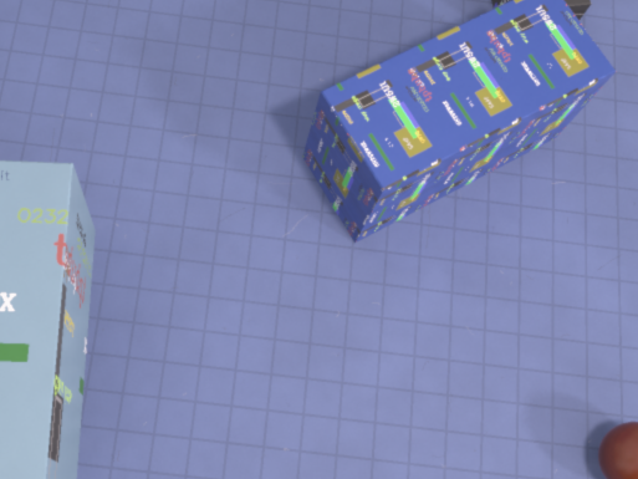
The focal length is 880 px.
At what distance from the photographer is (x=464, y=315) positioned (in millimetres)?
519

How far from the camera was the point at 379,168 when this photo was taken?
44.8 centimetres

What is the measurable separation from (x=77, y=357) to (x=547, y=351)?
0.27 m

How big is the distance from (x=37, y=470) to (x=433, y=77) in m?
0.28

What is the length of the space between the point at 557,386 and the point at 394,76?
20.1 centimetres

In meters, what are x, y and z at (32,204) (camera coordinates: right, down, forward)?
(-0.134, -0.016, 0.404)

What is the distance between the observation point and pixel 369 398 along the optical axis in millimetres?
496

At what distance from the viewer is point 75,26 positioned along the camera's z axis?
54.6 cm

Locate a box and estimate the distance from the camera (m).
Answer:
(4,332), 0.383 m

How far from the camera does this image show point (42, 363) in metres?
0.38

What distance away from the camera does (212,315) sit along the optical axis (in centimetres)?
49.9

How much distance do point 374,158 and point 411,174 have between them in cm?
2.0

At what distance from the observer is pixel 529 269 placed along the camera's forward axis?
53.4 centimetres

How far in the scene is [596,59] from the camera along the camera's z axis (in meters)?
0.49

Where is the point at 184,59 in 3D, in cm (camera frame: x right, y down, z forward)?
(-8.4, -11.3, 54.9)
